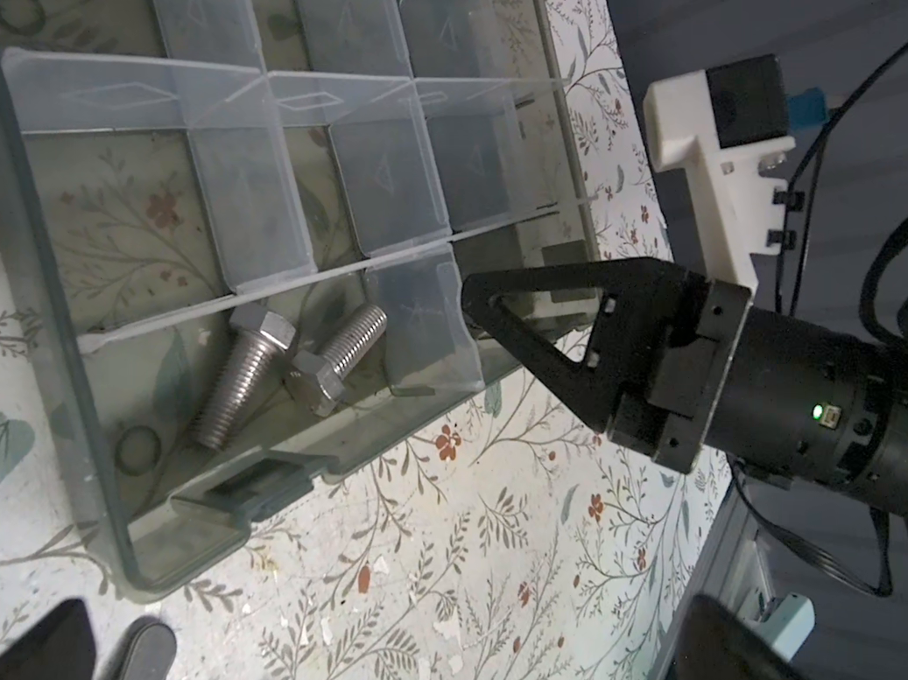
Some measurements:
the silver screw at pixel (264,328) approach depth from the gripper tips (millimetres) = 125
the silver screw at pixel (264,328) lateral offset relative to the gripper (millimetres) = 41 left
